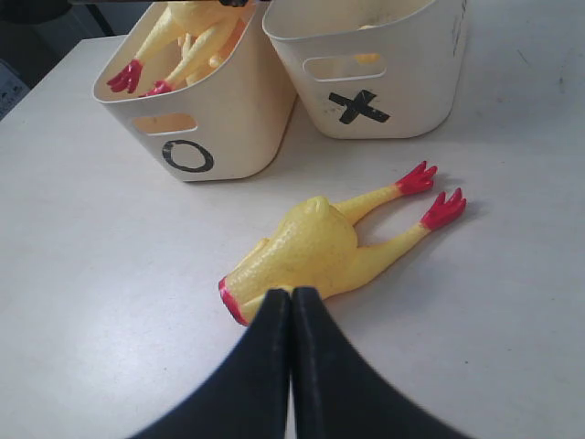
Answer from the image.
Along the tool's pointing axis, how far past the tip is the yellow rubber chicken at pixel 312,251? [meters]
0.23
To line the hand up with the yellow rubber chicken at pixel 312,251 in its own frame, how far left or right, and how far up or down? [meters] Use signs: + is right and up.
[0.02, -0.09]
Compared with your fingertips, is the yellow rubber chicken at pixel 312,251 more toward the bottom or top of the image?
top
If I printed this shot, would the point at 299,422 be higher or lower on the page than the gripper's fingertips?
lower
